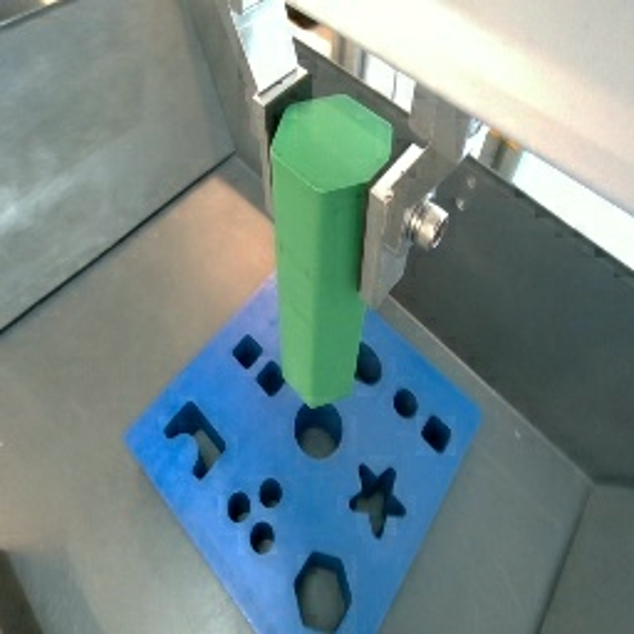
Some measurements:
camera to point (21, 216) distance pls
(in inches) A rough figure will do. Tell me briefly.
16 inches.
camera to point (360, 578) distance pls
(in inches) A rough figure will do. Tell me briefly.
12 inches.
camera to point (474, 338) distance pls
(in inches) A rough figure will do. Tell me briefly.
16 inches.
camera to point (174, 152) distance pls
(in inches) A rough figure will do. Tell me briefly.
21 inches.
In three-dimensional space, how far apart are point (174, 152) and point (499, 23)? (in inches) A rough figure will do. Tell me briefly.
Approximately 21 inches.
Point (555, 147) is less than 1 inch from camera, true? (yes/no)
no
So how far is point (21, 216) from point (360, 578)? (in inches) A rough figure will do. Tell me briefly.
My estimate is 17 inches.
